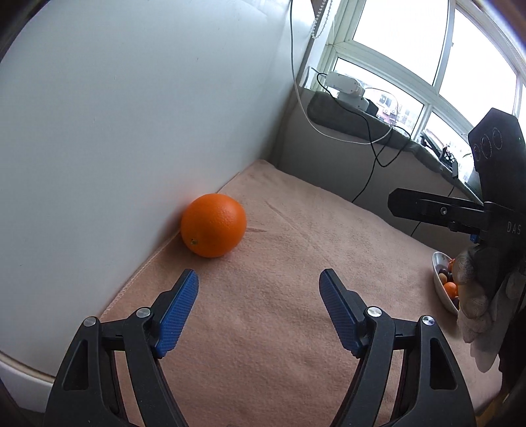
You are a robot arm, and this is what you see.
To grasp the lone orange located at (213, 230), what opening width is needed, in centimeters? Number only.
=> 6.4
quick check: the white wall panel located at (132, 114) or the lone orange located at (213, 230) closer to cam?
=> white wall panel
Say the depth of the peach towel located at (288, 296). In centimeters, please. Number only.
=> 19.7
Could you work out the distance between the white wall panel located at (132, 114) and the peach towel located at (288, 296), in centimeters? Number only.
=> 20.6
